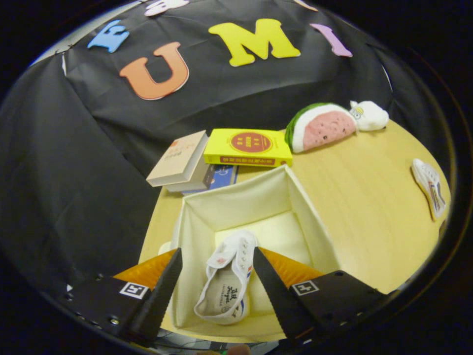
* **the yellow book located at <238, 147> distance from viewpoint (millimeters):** 477
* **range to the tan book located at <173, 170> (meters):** 0.474
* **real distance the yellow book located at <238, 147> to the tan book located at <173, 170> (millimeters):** 218
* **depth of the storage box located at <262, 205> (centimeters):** 30.8
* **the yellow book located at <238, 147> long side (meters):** 0.263
